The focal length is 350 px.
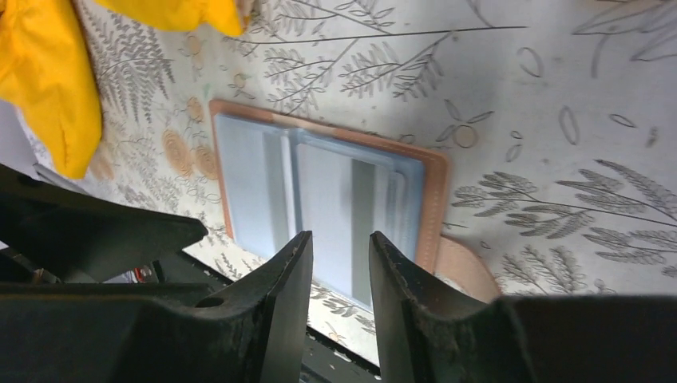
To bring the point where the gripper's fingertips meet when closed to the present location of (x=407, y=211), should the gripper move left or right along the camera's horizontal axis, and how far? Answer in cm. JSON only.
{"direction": "right", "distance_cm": 3.2}

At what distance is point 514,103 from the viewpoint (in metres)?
0.120

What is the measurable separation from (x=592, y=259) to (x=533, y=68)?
7.3 centimetres

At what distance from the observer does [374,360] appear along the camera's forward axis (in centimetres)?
23.2

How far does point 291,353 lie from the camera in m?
0.092

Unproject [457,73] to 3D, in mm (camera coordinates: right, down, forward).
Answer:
(43, -45, 127)

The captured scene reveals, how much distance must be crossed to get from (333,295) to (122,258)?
0.125m

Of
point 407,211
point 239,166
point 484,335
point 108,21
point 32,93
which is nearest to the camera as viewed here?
point 484,335

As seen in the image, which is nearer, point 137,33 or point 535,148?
point 535,148

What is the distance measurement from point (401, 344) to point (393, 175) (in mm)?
104

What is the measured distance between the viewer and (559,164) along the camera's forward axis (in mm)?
119

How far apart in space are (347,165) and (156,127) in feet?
0.633

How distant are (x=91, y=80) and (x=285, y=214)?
9.38 inches

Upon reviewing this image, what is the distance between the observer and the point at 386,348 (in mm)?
90

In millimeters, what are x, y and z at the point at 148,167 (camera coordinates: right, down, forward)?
(-180, -26, 320)

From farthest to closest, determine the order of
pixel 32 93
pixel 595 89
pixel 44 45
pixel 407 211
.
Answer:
pixel 32 93 > pixel 44 45 > pixel 407 211 > pixel 595 89

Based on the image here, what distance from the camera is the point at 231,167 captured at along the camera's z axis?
235 mm

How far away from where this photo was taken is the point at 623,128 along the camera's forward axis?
0.105 meters

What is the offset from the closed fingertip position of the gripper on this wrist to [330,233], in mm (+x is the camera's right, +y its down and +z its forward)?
(-6, 4, 53)

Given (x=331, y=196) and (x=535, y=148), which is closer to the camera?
(x=535, y=148)

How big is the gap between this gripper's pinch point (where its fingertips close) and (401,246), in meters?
0.041

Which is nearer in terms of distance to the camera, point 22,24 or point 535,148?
point 535,148

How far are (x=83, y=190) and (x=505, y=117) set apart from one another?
55.2cm

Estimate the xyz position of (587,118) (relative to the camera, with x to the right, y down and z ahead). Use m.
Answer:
(0.079, -0.025, 0.109)

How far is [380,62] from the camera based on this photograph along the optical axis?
14.4 cm

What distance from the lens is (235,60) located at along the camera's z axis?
0.194 metres

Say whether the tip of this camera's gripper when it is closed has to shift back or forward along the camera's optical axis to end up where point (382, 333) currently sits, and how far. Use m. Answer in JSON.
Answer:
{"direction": "back", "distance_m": 0.051}
